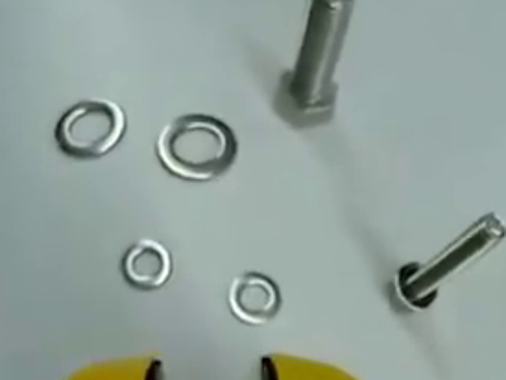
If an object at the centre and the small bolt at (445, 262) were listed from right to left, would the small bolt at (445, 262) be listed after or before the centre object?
before

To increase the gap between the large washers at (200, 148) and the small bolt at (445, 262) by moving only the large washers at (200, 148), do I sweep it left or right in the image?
left

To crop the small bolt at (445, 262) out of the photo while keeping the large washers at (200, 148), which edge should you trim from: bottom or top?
bottom

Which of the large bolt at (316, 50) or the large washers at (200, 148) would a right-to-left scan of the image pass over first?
the large bolt

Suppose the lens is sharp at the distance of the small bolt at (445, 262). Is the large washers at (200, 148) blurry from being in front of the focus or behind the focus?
behind the focus

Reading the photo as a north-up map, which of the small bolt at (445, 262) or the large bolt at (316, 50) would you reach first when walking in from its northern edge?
the large bolt

